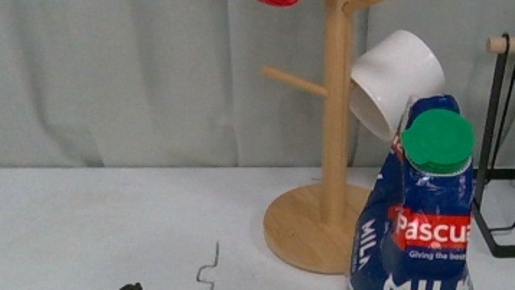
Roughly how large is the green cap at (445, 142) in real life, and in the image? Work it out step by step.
Real span ~ 3.2 cm
Opposite edges: (403, 142), (473, 142)
Apparent span = 473 - 403 = 70 px
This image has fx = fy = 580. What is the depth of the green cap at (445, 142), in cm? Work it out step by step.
Distance from the camera = focal length * real span / apparent span = 580 * 3.2 / 70 = 26.5 cm
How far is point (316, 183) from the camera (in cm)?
56.4
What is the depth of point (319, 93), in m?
0.45
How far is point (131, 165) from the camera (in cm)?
61.3
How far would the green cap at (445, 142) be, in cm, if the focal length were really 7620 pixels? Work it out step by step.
Distance from the camera = focal length * real span / apparent span = 7620 * 3.2 / 70 = 348.3 cm
